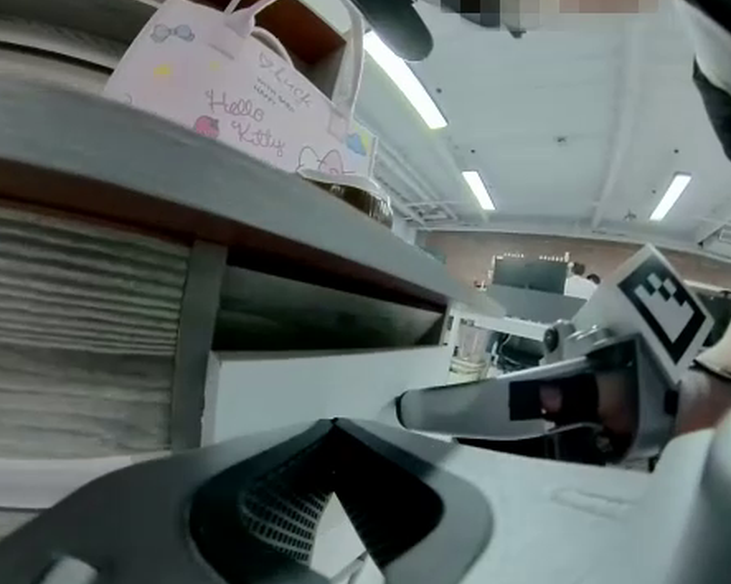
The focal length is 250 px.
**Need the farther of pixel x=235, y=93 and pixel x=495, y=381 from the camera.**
pixel x=235, y=93

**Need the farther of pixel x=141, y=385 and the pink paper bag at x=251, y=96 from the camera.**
the pink paper bag at x=251, y=96

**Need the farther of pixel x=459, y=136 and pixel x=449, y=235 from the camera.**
pixel x=449, y=235

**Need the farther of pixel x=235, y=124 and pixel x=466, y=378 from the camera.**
pixel x=466, y=378

